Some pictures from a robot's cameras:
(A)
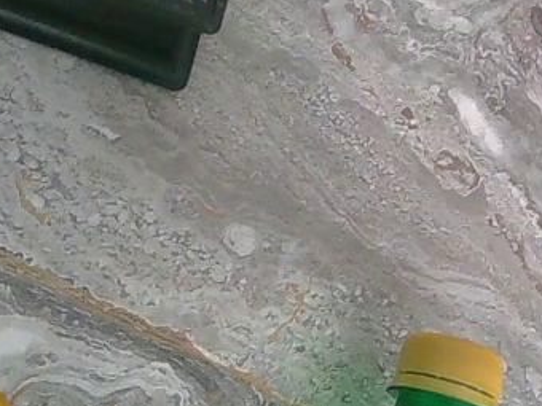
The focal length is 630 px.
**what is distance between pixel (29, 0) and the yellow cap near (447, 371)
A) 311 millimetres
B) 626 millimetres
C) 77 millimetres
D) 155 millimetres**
D

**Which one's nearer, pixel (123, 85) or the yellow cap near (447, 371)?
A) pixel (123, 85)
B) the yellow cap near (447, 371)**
B

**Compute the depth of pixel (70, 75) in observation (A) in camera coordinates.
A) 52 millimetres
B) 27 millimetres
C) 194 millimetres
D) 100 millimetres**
C

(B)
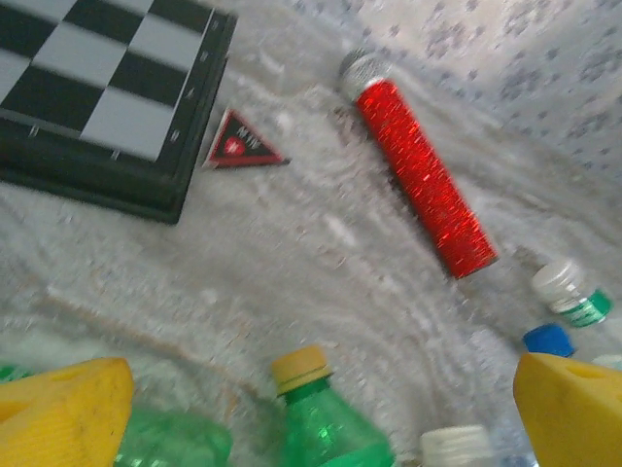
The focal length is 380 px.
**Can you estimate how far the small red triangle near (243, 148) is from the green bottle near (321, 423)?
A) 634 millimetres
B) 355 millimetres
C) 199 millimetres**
C

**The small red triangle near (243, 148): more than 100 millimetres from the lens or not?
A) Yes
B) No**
A

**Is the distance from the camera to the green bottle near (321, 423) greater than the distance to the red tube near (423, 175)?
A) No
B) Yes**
A

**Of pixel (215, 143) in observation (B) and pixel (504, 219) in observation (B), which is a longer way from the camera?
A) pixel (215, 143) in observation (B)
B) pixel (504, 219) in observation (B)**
B

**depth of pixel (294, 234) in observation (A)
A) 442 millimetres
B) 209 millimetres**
B

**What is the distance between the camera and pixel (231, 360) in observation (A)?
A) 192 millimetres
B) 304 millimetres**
A

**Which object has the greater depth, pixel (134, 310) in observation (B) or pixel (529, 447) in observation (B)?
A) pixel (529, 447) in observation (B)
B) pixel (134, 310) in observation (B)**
A

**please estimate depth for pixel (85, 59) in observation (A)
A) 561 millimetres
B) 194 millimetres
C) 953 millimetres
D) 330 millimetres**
B

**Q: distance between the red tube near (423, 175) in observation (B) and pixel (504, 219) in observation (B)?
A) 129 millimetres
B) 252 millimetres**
A

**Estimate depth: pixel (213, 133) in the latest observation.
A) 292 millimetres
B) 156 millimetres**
A

